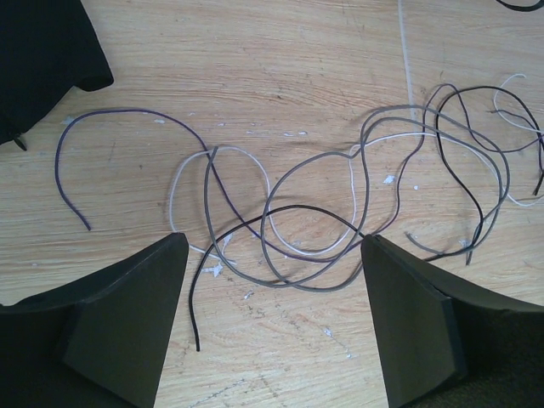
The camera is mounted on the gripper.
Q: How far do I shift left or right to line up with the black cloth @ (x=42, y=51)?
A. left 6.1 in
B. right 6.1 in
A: A
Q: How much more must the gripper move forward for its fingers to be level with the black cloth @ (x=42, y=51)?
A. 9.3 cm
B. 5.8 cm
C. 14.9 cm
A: C
